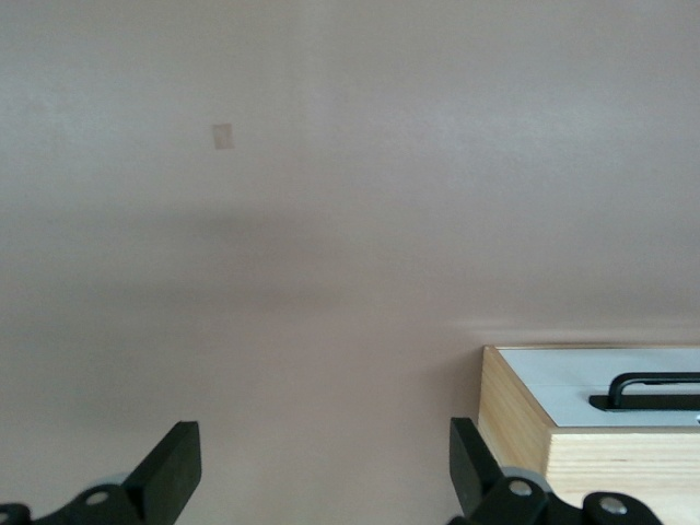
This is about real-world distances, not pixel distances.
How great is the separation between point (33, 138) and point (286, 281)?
1.166 feet

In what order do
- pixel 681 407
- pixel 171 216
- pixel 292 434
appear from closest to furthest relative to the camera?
pixel 681 407, pixel 171 216, pixel 292 434

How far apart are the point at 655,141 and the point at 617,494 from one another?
0.574 meters

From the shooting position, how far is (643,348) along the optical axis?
591 mm

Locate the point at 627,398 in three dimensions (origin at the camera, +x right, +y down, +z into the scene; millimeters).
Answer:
(278, 134, 427)

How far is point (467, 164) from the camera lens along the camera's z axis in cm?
53.1

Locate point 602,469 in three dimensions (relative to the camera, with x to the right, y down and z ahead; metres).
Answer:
(0.233, 0.190, 0.394)

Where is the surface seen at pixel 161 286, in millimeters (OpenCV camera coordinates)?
(-257, 25, 565)

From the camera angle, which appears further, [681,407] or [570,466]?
[681,407]

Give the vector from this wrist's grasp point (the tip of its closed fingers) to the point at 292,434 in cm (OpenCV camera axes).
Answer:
(-7.9, 18.5, 45.9)

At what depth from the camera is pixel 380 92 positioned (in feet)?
1.668

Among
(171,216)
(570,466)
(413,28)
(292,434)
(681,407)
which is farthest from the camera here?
(292,434)

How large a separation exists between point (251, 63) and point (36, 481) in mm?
685

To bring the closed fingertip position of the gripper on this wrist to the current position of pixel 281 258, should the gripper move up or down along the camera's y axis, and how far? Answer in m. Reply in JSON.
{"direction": "up", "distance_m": 0.073}

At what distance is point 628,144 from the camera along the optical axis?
527mm

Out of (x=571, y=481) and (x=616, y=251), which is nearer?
(x=571, y=481)

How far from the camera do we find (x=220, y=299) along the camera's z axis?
22.47 inches

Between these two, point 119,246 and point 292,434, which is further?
point 292,434

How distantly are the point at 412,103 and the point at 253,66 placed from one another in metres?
0.195

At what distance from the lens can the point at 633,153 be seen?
1.738ft

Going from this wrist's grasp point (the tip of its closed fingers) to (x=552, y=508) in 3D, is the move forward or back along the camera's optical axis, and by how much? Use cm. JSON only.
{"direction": "back", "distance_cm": 6.4}

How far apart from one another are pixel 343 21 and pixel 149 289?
41.8 cm

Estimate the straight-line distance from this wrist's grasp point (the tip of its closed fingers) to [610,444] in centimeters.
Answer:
34.9

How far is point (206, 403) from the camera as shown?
60.8 cm

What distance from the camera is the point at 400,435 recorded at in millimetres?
627

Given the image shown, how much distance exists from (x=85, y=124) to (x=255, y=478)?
0.543 metres

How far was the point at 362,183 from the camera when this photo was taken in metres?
0.535
